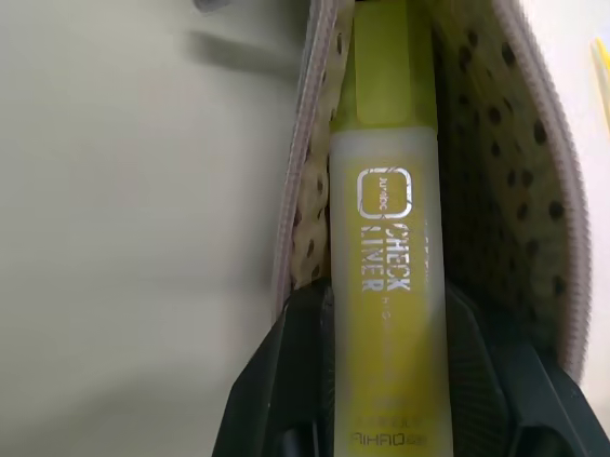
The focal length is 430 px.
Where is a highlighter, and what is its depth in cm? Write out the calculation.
Position in the image: (385, 281)
Edges: (331, 251), (442, 248)
Span in the image = √((442 - 331)² + (251 - 248)²) = 111 px
Physical span ≈ 2.3 cm
Distance from the camera = focal length · physical span / span in the image = 430 · 2.3 / 111 = 8.9 cm
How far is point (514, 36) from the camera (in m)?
0.067
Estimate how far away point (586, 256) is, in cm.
6.8
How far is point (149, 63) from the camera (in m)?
0.111
